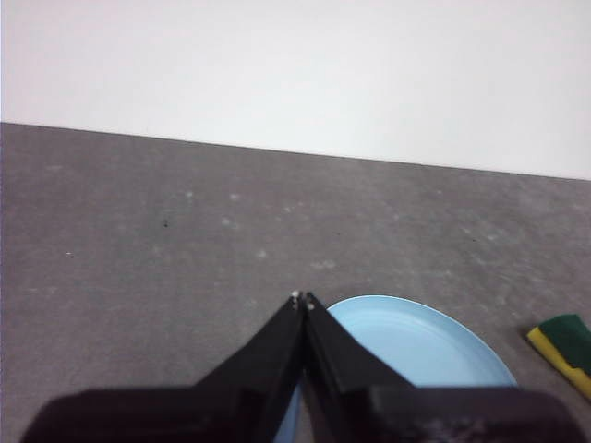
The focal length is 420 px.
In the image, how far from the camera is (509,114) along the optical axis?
886mm

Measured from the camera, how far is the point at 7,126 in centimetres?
66.9

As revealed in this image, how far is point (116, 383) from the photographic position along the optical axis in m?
0.33

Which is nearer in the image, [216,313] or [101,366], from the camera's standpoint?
[101,366]

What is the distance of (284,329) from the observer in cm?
10.3

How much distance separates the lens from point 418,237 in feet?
2.09

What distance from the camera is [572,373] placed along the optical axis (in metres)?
0.42

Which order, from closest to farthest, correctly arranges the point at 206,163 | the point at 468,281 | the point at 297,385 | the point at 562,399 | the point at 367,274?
1. the point at 297,385
2. the point at 562,399
3. the point at 367,274
4. the point at 468,281
5. the point at 206,163

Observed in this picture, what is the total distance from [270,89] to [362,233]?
324mm

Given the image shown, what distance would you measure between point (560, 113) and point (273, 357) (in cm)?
102.9

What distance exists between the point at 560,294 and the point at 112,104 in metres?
0.75

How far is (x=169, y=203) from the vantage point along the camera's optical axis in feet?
1.89

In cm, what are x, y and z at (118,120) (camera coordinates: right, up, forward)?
(-31.6, 17.5, 72.3)

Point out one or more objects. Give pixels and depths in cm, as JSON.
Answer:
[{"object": "plate", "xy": [416, 344], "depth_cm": 43.1}, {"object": "sponge", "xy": [565, 346], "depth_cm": 43.8}]

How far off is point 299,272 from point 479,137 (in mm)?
605

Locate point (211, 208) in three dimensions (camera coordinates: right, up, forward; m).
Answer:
(-0.129, 0.020, 0.588)

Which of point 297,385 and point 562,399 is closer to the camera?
point 297,385

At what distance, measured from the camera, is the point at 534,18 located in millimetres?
772
